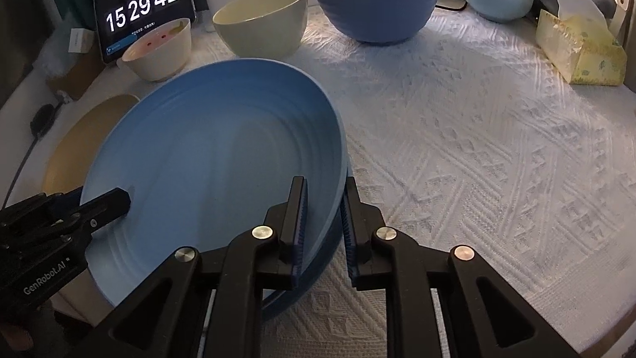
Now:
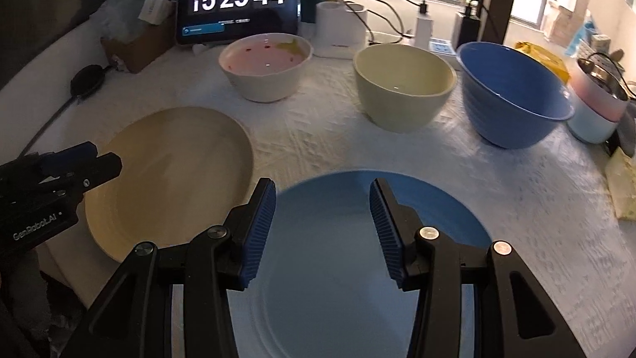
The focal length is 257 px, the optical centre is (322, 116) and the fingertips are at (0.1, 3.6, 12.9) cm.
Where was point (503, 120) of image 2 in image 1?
[358, 10]
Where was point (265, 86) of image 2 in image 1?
[154, 63]
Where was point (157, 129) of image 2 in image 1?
[89, 130]
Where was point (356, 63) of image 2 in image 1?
[214, 16]
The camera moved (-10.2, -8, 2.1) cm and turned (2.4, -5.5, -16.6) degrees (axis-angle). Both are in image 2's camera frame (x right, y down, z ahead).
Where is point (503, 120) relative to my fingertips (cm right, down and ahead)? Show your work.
In image 1: (358, 10)
Lens distortion: too large to triangulate
Depth ≈ 20.8 cm
Right of the camera ≈ 17.9 cm
Down from the camera ≈ 0.4 cm
From the fingertips = (right, down, depth) - fingertips = (17.9, 0.4, 20.8) - (0.1, 3.6, 12.9) = (17.8, -3.2, 7.9) cm
Between the fingers? no
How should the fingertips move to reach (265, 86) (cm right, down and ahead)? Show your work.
In image 1: (154, 63)
Lens distortion: too large to triangulate
Depth ≈ 28.4 cm
Right of the camera ≈ -6.5 cm
Down from the camera ≈ -3.4 cm
From the fingertips = (right, down, depth) - fingertips = (-6.5, -3.4, 28.4) - (0.1, 3.6, 12.9) = (-6.6, -7.0, 15.5) cm
Between the fingers? no
